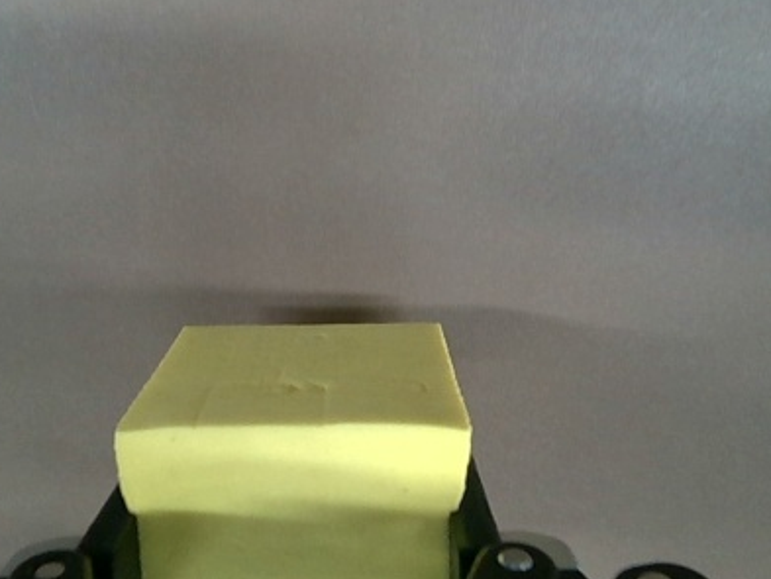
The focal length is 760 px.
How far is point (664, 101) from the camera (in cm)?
19.9
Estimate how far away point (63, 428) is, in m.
0.223
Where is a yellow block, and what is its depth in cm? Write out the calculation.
Location: (293, 460)
Edge pixels: (126, 502), (458, 502)
Apparent span = 458 - 126 = 332 px
Actual span: about 5.8 cm
Depth = focal length * actual span / apparent span = 760 * 5.8 / 332 = 13.3 cm
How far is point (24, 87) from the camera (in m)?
0.204
